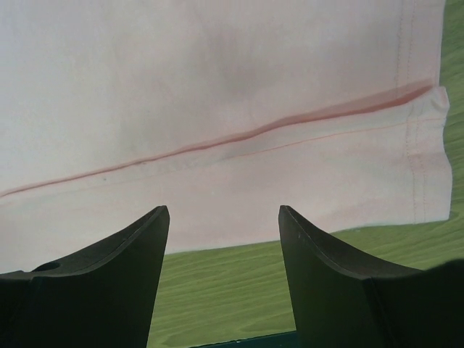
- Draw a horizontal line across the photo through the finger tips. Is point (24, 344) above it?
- No.
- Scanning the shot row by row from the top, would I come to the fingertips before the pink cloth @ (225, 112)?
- No.
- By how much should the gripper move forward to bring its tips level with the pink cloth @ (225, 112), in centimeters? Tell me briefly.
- 9.5 centimetres along the approach axis.
